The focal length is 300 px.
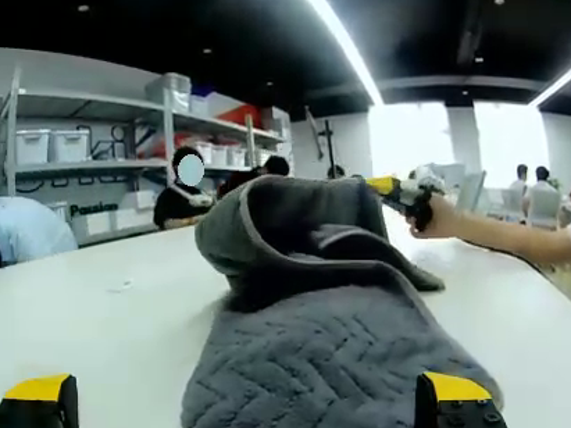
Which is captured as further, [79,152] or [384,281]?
[79,152]

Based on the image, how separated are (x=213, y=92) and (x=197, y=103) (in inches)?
54.52

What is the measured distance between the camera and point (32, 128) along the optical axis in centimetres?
177.7

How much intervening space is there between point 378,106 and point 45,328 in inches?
250.32

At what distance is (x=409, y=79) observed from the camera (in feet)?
15.83

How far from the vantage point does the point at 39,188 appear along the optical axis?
1888 millimetres

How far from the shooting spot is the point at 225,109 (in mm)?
4630

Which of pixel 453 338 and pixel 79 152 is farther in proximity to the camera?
pixel 79 152

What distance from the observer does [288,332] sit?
0.15 meters

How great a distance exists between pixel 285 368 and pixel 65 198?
9.301 ft

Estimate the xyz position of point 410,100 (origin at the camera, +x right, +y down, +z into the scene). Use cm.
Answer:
(255.4, -231.0, 526.7)

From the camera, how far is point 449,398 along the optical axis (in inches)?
2.83

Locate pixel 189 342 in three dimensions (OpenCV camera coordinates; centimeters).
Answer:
(-7.8, 10.5, 21.7)

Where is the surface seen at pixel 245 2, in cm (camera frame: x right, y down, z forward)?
(-30.2, -211.5, 234.9)

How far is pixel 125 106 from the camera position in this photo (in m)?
2.26

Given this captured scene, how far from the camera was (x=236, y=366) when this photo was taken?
0.13m

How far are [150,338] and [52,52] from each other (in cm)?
323.8

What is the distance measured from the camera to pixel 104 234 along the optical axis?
2023mm

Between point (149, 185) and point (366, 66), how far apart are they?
11.261ft

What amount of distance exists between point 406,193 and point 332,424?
18.28 inches

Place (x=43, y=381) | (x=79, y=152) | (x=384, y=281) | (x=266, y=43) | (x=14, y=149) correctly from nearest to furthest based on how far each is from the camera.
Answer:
(x=43, y=381) → (x=384, y=281) → (x=14, y=149) → (x=79, y=152) → (x=266, y=43)

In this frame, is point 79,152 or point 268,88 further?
point 268,88

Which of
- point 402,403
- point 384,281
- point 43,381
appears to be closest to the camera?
point 43,381
